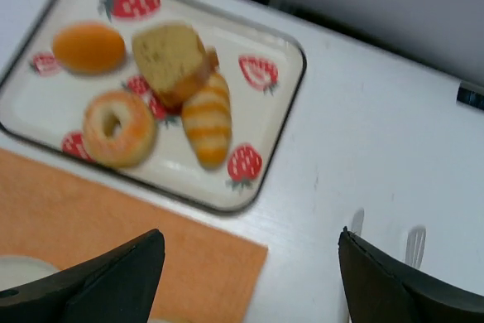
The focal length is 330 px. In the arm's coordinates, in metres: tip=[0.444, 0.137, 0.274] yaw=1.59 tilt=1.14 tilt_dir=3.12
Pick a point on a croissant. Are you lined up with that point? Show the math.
Croissant: at (207, 116)
Spot straight below the gripper: (242, 267)
Offset right in the picture ≈ -0.047 m
Offset up in the picture ≈ 0.176 m
Picture right, in the arm's axes = (cos(yaw), sin(yaw)) = (cos(1.59), sin(1.59)) = (-0.019, 1.000)
Picture up, in the arm's axes = (-sin(yaw), cos(yaw)) = (-1.000, -0.019)
Move = offset right * picture right + offset up * picture up = -0.047 * (-0.019, 1.000) + 0.176 * (-1.000, -0.019) = (-0.175, -0.050) m
New position = tip + move = (0.444, 0.137) + (-0.175, -0.050) = (0.269, 0.087) m
Length of the move = sqrt((-0.175)^2 + (-0.050)^2) = 0.182 m
Lined up (within 0.02 m)? 0.182 >= 0.02, so no
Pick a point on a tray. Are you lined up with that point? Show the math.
Tray: at (45, 99)
Spot straight below the gripper: (242, 267)
Offset right in the picture ≈ -0.257 m
Offset up in the picture ≈ 0.206 m
Picture right, in the arm's axes = (cos(yaw), sin(yaw)) = (cos(1.59), sin(1.59)) = (-0.019, 1.000)
Picture up, in the arm's axes = (-sin(yaw), cos(yaw)) = (-1.000, -0.019)
Move = offset right * picture right + offset up * picture up = -0.257 * (-0.019, 1.000) + 0.206 * (-1.000, -0.019) = (-0.201, -0.261) m
New position = tip + move = (0.444, 0.137) + (-0.201, -0.261) = (0.243, -0.124) m
Length of the move = sqrt((-0.201)^2 + (-0.261)^2) = 0.329 m
Lined up (within 0.02 m)? 0.329 >= 0.02, so no
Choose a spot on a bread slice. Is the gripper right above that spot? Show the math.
Bread slice: at (174, 60)
Spot straight below the gripper: (242, 267)
Offset right in the picture ≈ -0.090 m
Offset up in the picture ≈ 0.245 m
Picture right, in the arm's axes = (cos(yaw), sin(yaw)) = (cos(1.59), sin(1.59)) = (-0.019, 1.000)
Picture up, in the arm's axes = (-sin(yaw), cos(yaw)) = (-1.000, -0.019)
Move = offset right * picture right + offset up * picture up = -0.090 * (-0.019, 1.000) + 0.245 * (-1.000, -0.019) = (-0.243, -0.095) m
New position = tip + move = (0.444, 0.137) + (-0.243, -0.095) = (0.201, 0.042) m
Length of the move = sqrt((-0.243)^2 + (-0.095)^2) = 0.261 m
Lined up (within 0.02 m)? 0.261 >= 0.02, so no
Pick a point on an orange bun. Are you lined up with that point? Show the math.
Orange bun: at (87, 47)
Spot straight below the gripper: (242, 267)
Offset right in the picture ≈ -0.194 m
Offset up in the picture ≈ 0.254 m
Picture right, in the arm's axes = (cos(yaw), sin(yaw)) = (cos(1.59), sin(1.59)) = (-0.019, 1.000)
Picture up, in the arm's axes = (-sin(yaw), cos(yaw)) = (-1.000, -0.019)
Move = offset right * picture right + offset up * picture up = -0.194 * (-0.019, 1.000) + 0.254 * (-1.000, -0.019) = (-0.250, -0.199) m
New position = tip + move = (0.444, 0.137) + (-0.250, -0.199) = (0.194, -0.062) m
Length of the move = sqrt((-0.250)^2 + (-0.199)^2) = 0.320 m
Lined up (within 0.02 m)? 0.320 >= 0.02, so no
